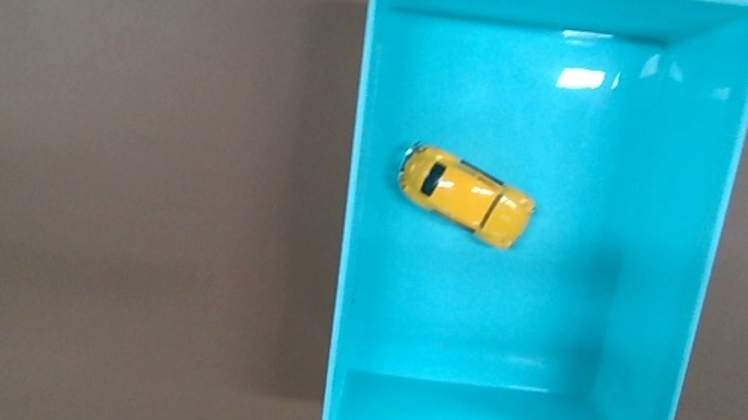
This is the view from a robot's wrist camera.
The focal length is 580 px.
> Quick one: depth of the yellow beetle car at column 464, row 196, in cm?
Close to 43 cm.
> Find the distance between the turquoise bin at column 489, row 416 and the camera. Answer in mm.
457 mm, roughly.
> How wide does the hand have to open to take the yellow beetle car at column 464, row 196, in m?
0.04 m wide.
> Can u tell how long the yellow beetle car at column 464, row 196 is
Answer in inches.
4 in.
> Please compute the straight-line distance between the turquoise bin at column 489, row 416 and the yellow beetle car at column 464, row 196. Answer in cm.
Approximately 17 cm.
